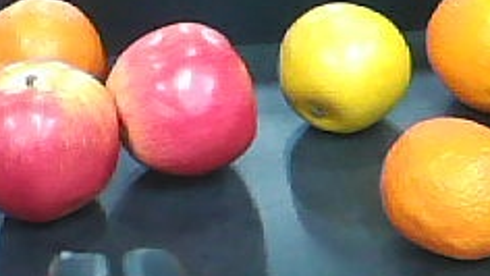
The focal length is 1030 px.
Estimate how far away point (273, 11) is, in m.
0.798
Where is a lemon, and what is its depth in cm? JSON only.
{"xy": [345, 59], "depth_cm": 63.2}
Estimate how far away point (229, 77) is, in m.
0.602
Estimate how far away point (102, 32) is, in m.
0.808
